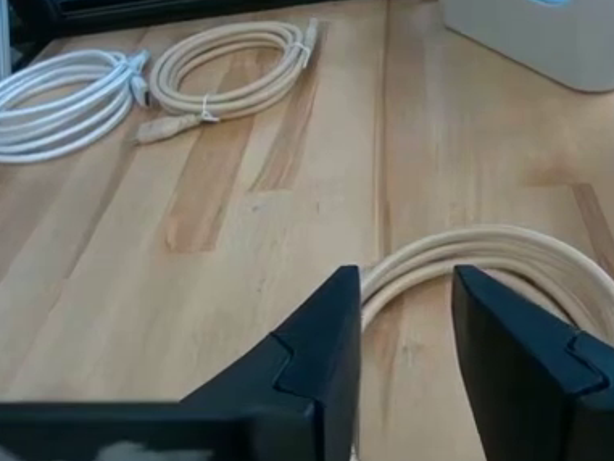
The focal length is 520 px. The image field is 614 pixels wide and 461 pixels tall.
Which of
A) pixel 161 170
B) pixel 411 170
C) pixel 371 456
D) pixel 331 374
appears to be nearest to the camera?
pixel 331 374

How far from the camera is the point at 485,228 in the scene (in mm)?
249

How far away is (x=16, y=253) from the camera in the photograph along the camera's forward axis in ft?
1.153

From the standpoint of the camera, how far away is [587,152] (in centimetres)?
29.7

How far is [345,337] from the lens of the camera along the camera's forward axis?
0.075 m

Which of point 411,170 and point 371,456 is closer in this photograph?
point 371,456

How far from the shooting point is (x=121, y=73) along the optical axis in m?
0.459

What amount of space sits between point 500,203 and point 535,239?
5.6 cm

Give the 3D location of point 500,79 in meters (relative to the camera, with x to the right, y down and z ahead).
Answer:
(0.143, -0.111, 0.368)

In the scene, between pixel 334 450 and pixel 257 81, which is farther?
pixel 257 81

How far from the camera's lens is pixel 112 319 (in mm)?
294

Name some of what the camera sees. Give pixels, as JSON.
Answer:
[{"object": "beige cable coil", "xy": [500, 266]}]

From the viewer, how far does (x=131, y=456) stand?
0.035 meters

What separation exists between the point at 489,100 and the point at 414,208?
0.378ft

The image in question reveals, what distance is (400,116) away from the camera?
1.191ft

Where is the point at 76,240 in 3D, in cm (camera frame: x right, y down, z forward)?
(-14.3, 0.6, 34.7)

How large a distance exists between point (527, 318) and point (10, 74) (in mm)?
591

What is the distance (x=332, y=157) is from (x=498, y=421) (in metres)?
0.279
